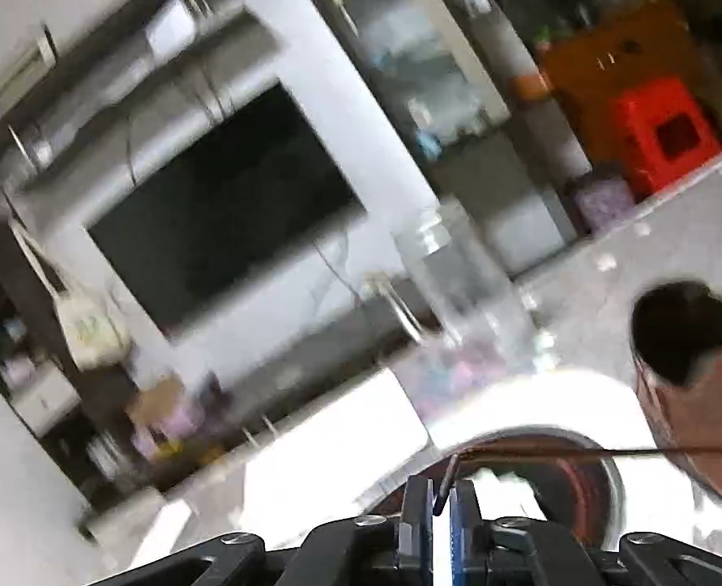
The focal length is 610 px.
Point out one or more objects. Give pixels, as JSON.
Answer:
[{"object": "thin brown lace", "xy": [604, 453]}]

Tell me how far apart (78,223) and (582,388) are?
2439mm

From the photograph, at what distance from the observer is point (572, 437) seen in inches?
14.80

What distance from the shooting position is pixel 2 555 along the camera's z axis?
1.742m

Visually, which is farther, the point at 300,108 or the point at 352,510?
the point at 300,108

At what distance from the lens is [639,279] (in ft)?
1.643

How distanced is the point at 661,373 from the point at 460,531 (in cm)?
21.5

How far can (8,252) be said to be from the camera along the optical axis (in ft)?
7.327

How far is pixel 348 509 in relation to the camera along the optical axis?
1.495 ft

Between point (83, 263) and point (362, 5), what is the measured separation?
1.536m

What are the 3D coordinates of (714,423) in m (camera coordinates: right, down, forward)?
(0.145, 0.052, 0.216)

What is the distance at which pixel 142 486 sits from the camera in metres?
2.186

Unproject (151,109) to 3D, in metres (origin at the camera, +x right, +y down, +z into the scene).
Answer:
(-0.865, -0.752, 2.298)

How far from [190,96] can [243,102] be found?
22.5cm

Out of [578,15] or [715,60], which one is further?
[715,60]

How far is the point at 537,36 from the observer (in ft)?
7.685

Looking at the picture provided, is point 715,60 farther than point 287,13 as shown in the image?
Yes

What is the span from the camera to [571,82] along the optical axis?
2204mm
